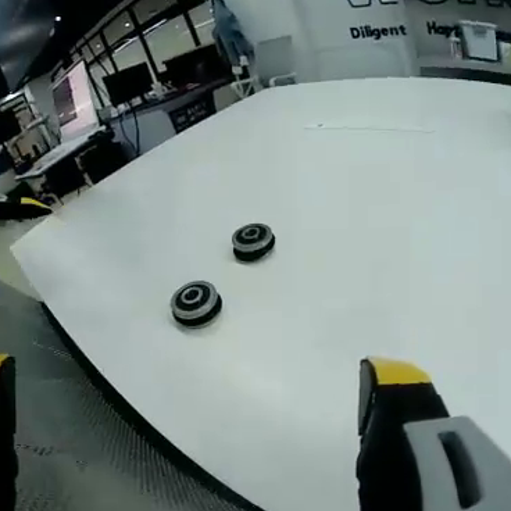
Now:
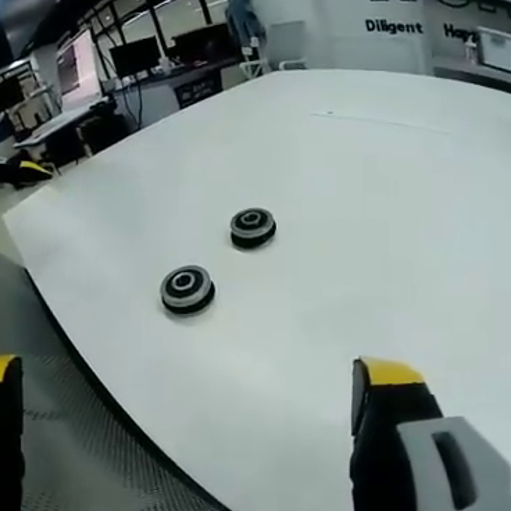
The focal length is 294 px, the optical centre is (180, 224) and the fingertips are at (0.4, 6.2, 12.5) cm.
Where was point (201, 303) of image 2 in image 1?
[209, 315]
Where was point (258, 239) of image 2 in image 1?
[259, 252]
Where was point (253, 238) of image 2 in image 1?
[254, 251]
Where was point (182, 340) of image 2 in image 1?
[192, 351]
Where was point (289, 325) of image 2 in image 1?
[293, 330]
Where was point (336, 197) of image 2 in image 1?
[331, 207]
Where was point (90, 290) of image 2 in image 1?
[102, 312]
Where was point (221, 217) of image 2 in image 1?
[222, 234]
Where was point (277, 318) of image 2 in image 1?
[281, 325]
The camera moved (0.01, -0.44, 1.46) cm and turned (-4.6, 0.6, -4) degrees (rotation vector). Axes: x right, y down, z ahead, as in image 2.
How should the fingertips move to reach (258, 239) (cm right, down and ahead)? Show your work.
Match in image 1: (259, 252)
Lens distortion: small
Without the rotation = (259, 252) rotated by (4.6, -0.6, 4) degrees = (254, 234)
Parallax in y = 234 - 239 = -5 px, too small to triangulate
Estimated depth ≈ 26.2 cm
Right of the camera ≈ 7.2 cm
Down from the camera ≈ 1.4 cm
Offset = (right, down, depth) - fingertips = (7.2, 1.4, 26.2) - (0.4, 6.2, 12.5) = (6.8, -4.8, 13.7) cm
Between the fingers? no
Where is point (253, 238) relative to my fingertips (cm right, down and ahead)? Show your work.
Match in image 1: (254, 251)
Lens distortion: small
Without the rotation = (254, 251) rotated by (4.6, -0.6, 4) degrees = (249, 232)
Parallax in y = 232 - 238 = -6 px, too small to triangulate
Estimated depth ≈ 26.1 cm
Right of the camera = (x - centre x) × depth / focal length = (253 - 180) × 26.1 / 294 = 6.5 cm
Down from the camera = (y - centre y) × depth / focal length = (238 - 224) × 26.1 / 294 = 1.2 cm
Offset = (right, down, depth) - fingertips = (6.5, 1.2, 26.1) - (0.4, 6.2, 12.5) = (6.1, -5.0, 13.6) cm
Between the fingers? no
